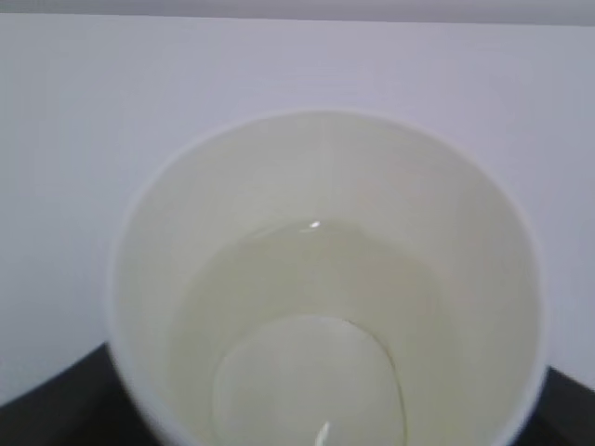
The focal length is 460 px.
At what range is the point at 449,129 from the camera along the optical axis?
0.777 feet

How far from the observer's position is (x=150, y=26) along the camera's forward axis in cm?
30.7

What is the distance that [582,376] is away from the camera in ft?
0.47

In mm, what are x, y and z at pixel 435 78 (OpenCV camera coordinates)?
(83, -78, 276)

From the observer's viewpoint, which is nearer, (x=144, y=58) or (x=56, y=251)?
(x=56, y=251)

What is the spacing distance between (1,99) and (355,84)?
0.615 ft

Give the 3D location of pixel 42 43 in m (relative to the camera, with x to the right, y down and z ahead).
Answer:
(-0.155, -0.100, 0.281)

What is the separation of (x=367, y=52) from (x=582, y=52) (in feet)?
0.49

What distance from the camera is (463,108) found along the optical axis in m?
0.25

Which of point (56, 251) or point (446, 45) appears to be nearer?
point (56, 251)

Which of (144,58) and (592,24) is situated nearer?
(144,58)

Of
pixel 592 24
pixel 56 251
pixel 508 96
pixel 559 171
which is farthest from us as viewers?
pixel 592 24

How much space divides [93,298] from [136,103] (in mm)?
122

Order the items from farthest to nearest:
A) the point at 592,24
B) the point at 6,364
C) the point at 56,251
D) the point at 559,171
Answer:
the point at 592,24 > the point at 559,171 > the point at 56,251 > the point at 6,364

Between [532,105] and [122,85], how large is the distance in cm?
22.7

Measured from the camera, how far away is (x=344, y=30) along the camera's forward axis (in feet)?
1.05

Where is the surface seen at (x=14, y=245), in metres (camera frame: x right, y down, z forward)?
(-0.102, 0.014, 0.167)

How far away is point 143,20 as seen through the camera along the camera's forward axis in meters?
0.31

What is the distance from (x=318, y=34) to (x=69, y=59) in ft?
0.52

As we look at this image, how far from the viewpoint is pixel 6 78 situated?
250 millimetres

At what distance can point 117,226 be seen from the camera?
176mm

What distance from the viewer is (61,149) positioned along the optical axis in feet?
0.68

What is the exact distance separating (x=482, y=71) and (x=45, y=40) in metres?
0.27
